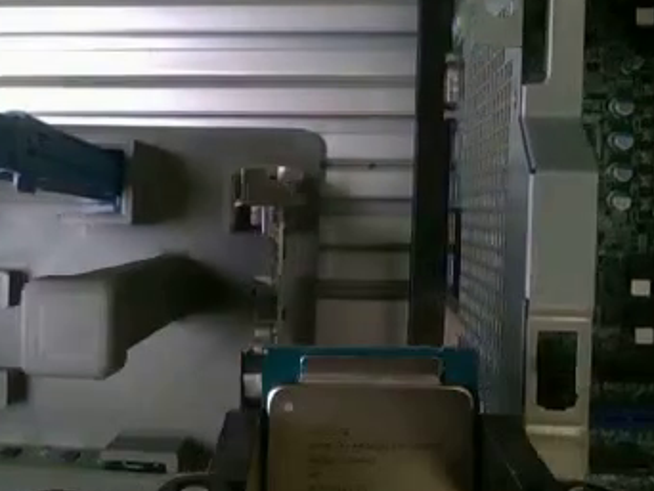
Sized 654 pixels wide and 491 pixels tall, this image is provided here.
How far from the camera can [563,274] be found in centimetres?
18.9

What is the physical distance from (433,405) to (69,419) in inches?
10.47

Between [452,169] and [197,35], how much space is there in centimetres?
13.9

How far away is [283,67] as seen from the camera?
359 millimetres

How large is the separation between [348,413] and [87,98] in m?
0.27

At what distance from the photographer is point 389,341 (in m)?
0.36

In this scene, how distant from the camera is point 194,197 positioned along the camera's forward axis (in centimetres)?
35.5

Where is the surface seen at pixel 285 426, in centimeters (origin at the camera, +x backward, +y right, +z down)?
(-14.2, -0.8, 3.4)

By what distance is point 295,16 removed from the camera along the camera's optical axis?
0.36 meters

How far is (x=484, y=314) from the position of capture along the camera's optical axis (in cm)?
24.7

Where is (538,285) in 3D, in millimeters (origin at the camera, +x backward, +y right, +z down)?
(-189, 53, 10)

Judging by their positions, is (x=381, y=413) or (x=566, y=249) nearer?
(x=381, y=413)

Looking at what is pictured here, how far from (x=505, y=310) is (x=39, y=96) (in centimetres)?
26.1

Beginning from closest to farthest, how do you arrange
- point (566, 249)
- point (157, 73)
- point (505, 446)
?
point (505, 446) < point (566, 249) < point (157, 73)

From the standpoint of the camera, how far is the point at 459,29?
0.32m

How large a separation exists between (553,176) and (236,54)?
213 millimetres

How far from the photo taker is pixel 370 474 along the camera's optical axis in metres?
0.14

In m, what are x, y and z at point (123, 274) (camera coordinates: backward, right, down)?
(-0.244, -0.066, 0.009)

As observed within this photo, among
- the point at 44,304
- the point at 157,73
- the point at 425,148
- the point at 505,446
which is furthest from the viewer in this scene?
the point at 157,73

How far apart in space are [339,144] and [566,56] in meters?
0.17

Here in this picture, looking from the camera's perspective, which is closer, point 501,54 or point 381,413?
point 381,413

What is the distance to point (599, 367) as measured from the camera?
0.34 meters

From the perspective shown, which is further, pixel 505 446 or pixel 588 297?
pixel 588 297
